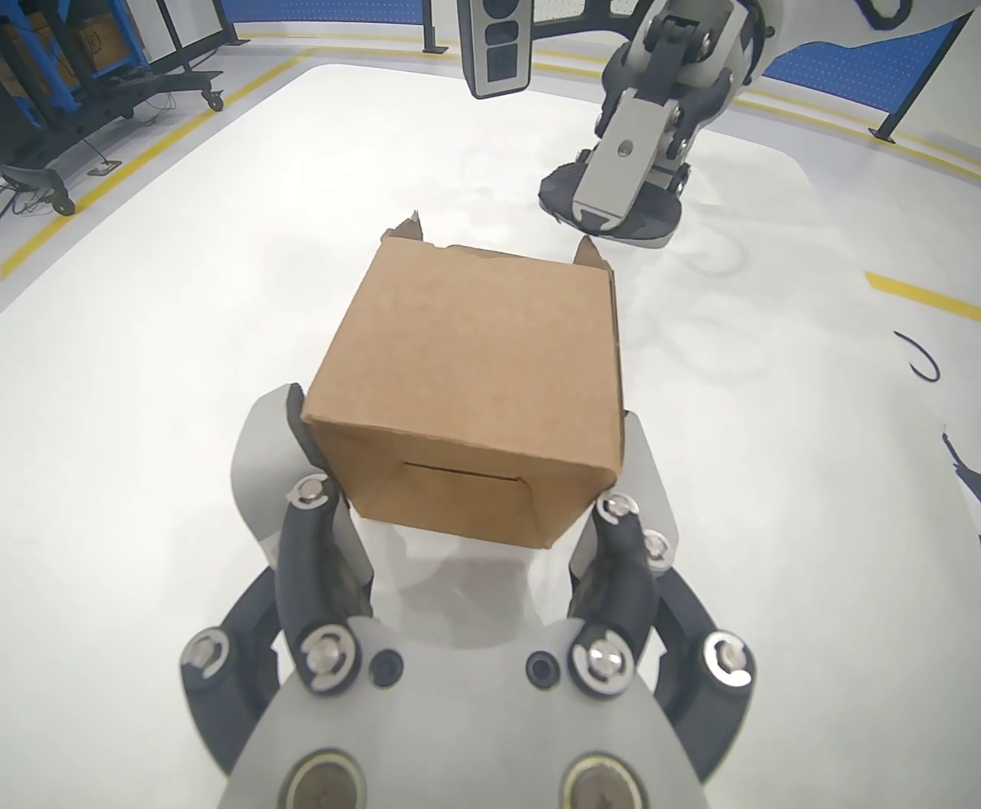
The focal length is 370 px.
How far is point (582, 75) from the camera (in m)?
2.165
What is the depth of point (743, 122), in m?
1.984
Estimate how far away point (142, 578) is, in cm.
13.4
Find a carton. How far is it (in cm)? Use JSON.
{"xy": [476, 354], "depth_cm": 10.0}
